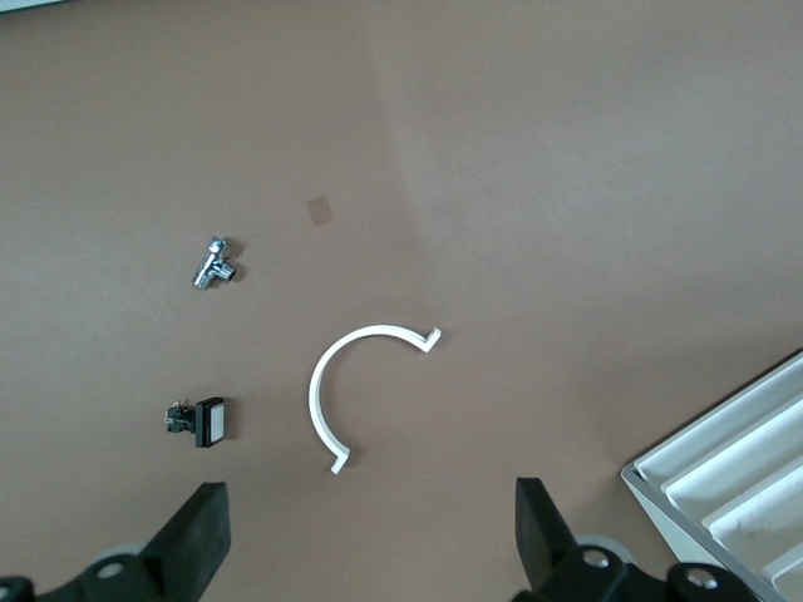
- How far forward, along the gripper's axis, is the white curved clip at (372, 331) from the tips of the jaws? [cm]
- 38.6 centimeters.
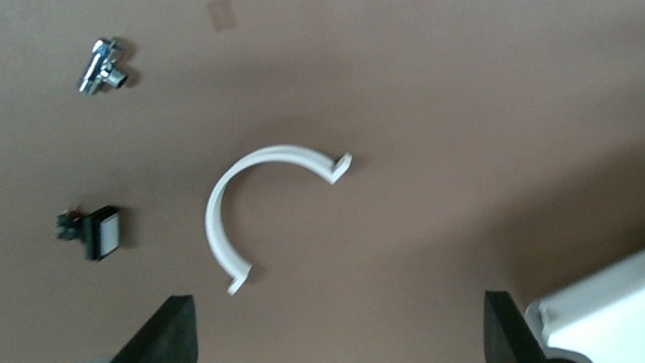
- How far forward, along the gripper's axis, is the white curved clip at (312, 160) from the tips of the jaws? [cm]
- 33.8 centimeters.
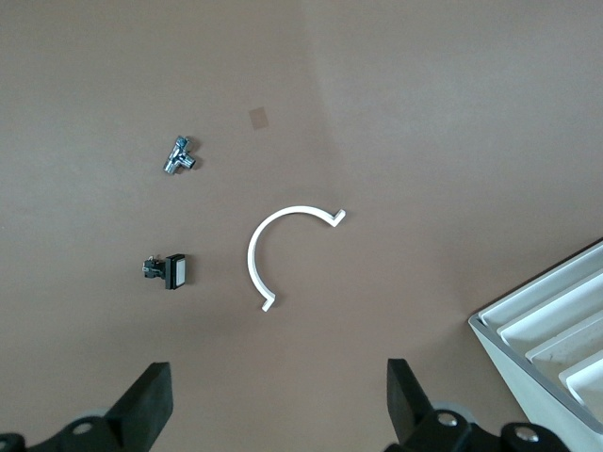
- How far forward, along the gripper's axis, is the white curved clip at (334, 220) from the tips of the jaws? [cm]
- 39.7 centimeters.
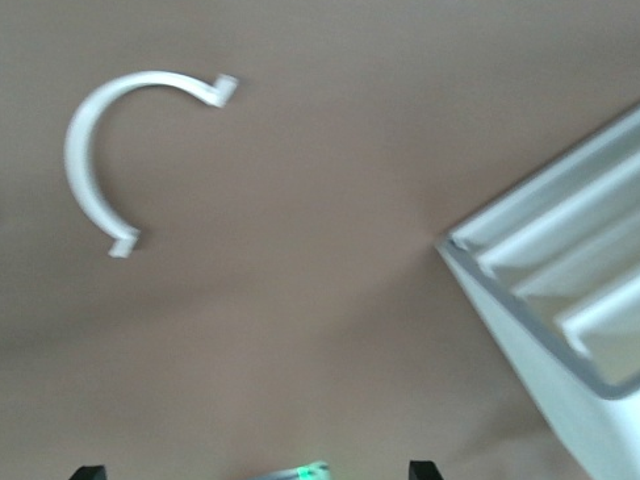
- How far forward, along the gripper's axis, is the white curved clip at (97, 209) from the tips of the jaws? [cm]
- 31.9 centimeters.
